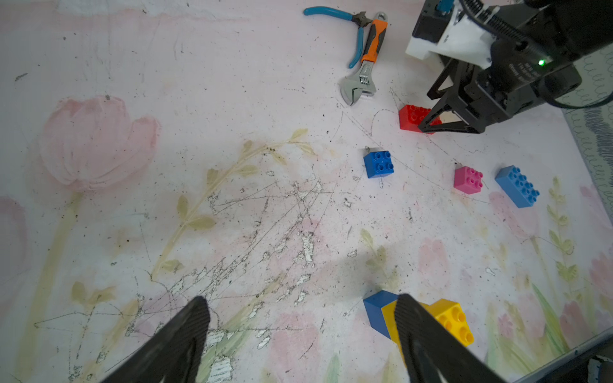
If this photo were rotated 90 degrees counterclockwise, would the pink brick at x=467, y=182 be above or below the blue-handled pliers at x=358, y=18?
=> above
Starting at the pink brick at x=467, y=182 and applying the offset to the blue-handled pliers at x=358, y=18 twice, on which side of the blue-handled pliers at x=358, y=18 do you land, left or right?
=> left
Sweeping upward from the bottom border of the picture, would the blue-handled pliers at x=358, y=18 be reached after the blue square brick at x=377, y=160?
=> yes
